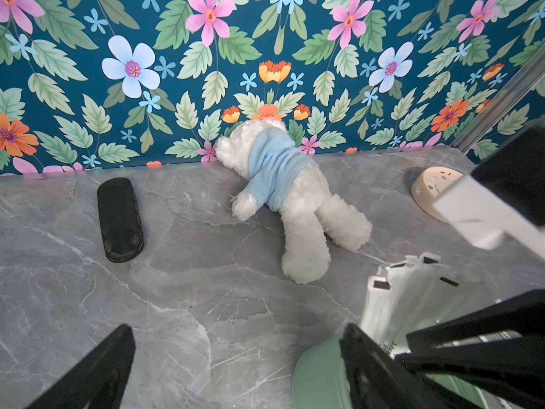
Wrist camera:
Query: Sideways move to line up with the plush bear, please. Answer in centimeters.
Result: Right by 7.5 cm.
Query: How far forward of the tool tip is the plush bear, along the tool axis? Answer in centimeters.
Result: 28.4 cm.
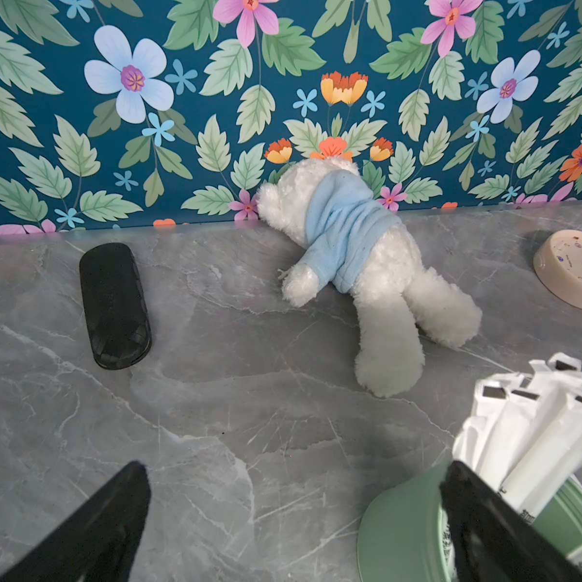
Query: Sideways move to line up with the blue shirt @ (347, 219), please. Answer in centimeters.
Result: Right by 5.3 cm.
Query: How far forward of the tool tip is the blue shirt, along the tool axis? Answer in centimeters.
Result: 30.9 cm.
